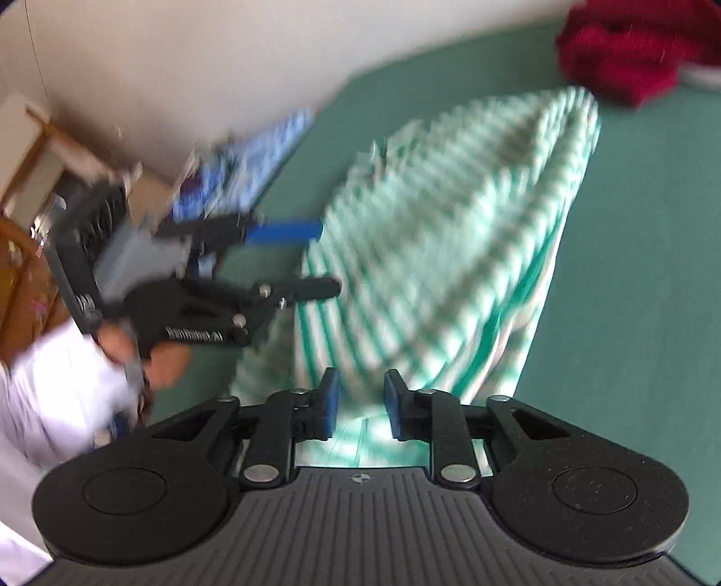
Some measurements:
<question>Checking: how far is point [223, 404] from my camera right now? Tell me briefly.</question>
<answer>8.1 centimetres, roughly.</answer>
<question>What is the Euclidean distance between point [182, 105] and point [98, 146]? Tell me briefly.</question>
<answer>roughly 125.4 centimetres</answer>
<question>In this photo, does point [576, 144] lie less than 30 centimetres from the point the shot was taken from?</question>
<answer>Yes.</answer>
<question>Based on this photo, what's the distance between point [591, 122] and point [87, 324]? Tell me briefly.</question>
<answer>roughly 37.2 centimetres</answer>
<question>From the camera, how far is point [98, 146]? Tell me briefly.</question>
<answer>Somewhere near 150.3 centimetres.</answer>
